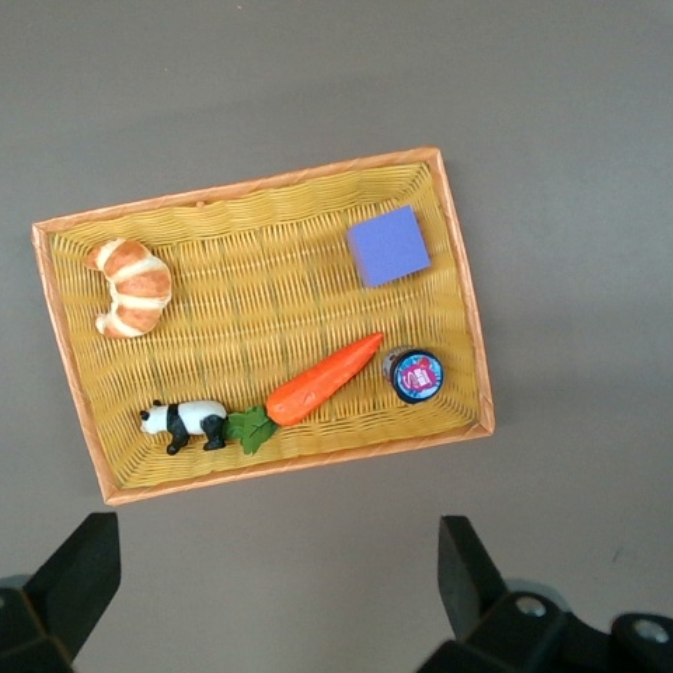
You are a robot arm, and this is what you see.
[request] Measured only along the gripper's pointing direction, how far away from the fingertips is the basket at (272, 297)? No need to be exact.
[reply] 42 cm
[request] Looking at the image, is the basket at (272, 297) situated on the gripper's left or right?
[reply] Left
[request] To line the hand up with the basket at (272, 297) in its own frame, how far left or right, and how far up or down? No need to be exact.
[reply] 3 cm left / 7 cm up
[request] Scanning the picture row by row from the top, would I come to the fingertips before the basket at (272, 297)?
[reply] No
